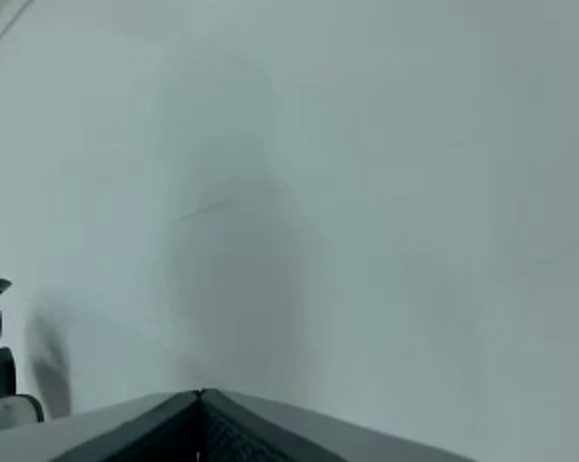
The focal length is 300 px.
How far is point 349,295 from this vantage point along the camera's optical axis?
0.44 m

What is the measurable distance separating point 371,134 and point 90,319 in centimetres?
66.6

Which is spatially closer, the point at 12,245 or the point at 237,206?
the point at 237,206

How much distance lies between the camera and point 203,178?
19.54 inches

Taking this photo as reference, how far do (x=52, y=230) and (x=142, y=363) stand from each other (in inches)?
16.06

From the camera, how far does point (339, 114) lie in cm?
44.7

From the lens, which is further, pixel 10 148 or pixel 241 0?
pixel 10 148

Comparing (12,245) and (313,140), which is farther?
(12,245)

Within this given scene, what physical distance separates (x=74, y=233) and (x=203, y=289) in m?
0.36

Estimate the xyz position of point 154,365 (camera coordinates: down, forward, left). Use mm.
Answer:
(268, 516, 258)

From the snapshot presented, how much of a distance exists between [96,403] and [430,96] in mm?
903

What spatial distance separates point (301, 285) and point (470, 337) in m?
0.25

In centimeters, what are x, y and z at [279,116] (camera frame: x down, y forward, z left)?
(-18.1, 46.8, 1.1)

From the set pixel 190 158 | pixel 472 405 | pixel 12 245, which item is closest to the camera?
pixel 472 405

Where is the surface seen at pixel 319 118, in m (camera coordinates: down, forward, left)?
(-0.169, 0.454, -0.049)

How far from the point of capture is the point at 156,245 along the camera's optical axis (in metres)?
0.52

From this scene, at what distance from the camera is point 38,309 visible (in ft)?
2.00

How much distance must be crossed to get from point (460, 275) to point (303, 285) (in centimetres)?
22.1

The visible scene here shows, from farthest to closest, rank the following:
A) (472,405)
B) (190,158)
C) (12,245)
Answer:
(12,245), (190,158), (472,405)

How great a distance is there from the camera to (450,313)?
1.333 feet

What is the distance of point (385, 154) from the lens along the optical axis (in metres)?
0.43

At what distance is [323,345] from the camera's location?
44.6cm

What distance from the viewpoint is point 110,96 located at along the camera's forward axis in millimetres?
551
